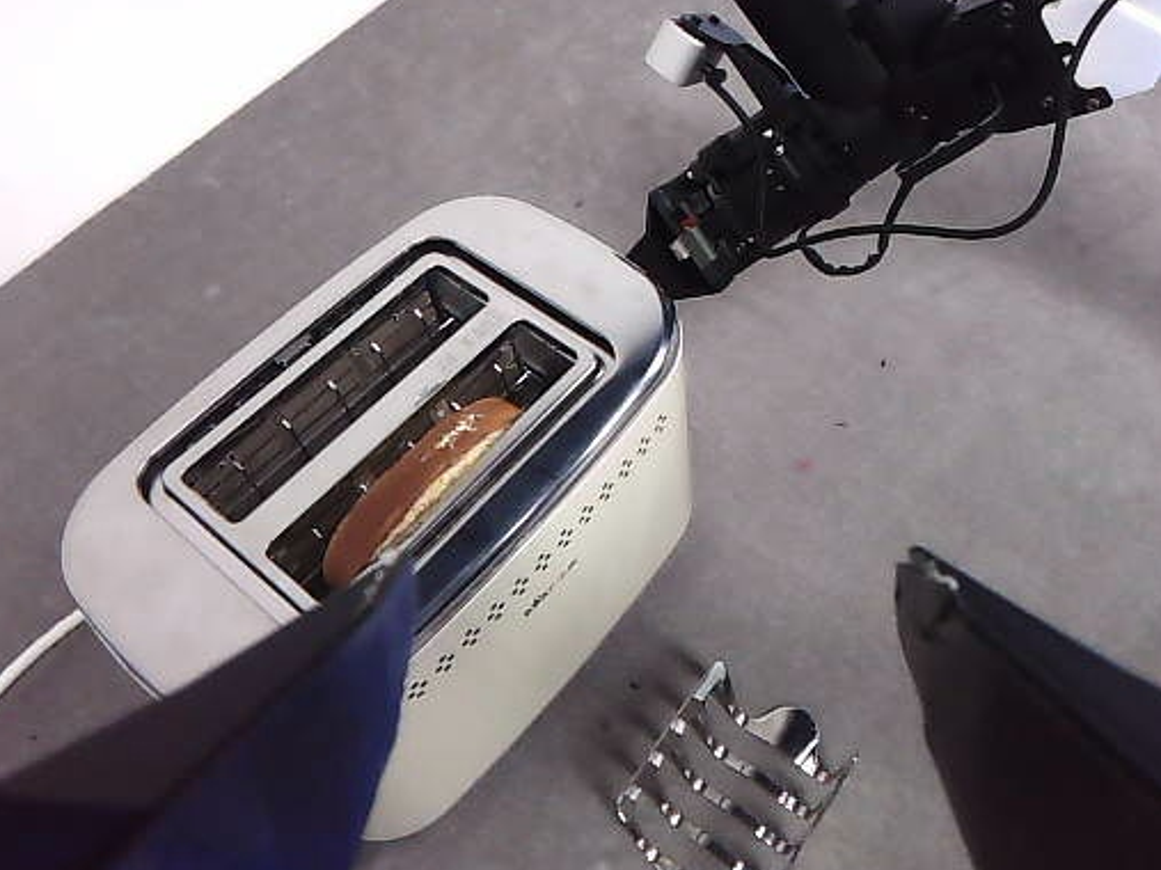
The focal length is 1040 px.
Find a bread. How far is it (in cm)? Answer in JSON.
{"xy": [449, 449], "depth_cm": 41.3}
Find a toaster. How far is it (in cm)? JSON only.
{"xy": [195, 541], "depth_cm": 39.3}
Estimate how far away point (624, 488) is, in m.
0.45
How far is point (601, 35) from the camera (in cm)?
85.1
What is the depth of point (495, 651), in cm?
42.7
